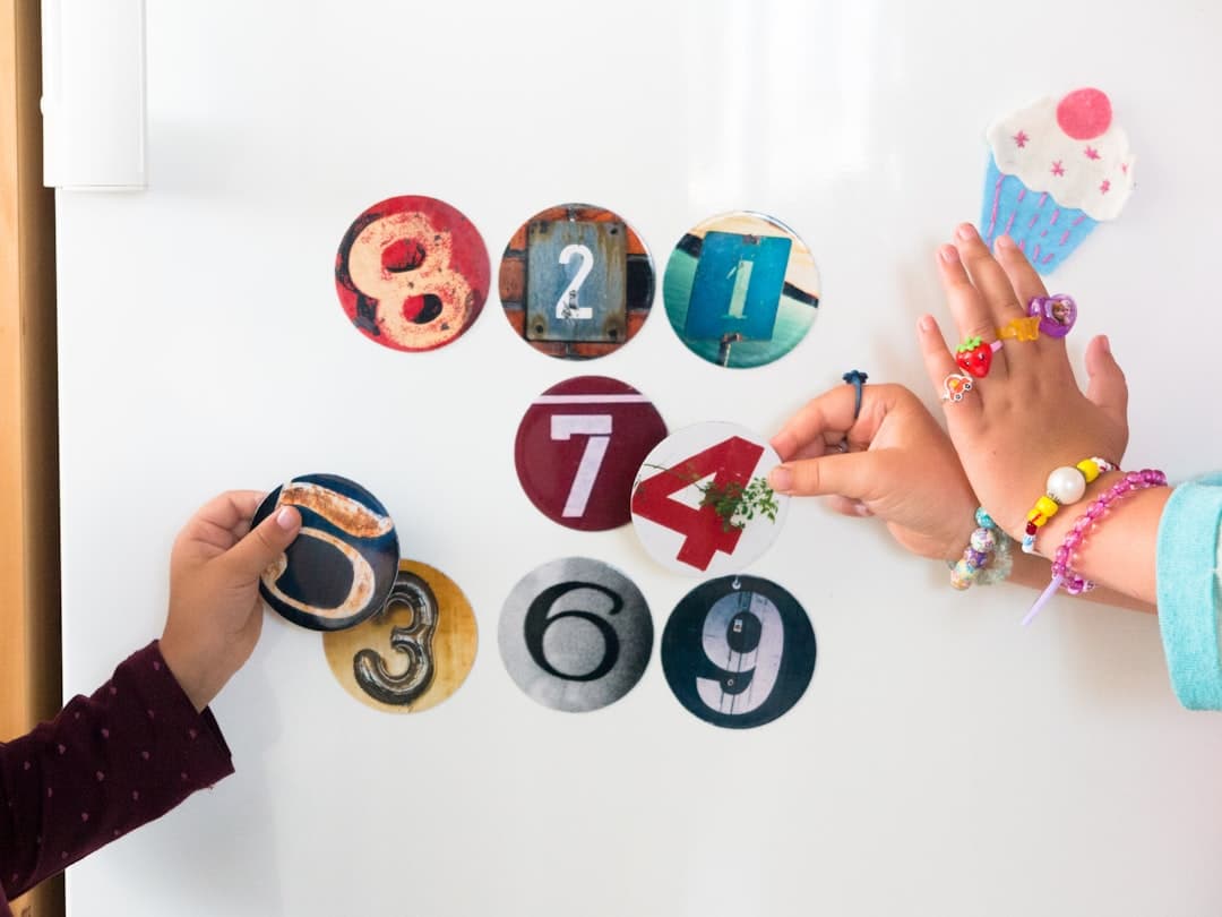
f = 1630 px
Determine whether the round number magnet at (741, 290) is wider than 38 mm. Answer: Yes.
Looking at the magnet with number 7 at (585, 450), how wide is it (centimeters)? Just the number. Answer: 7.4
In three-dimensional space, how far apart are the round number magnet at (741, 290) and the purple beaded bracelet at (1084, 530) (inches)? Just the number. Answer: 7.6
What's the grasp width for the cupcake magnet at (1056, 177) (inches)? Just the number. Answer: 2.9
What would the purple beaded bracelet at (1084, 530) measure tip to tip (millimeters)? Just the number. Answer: 90
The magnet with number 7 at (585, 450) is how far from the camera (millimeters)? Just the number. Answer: 776
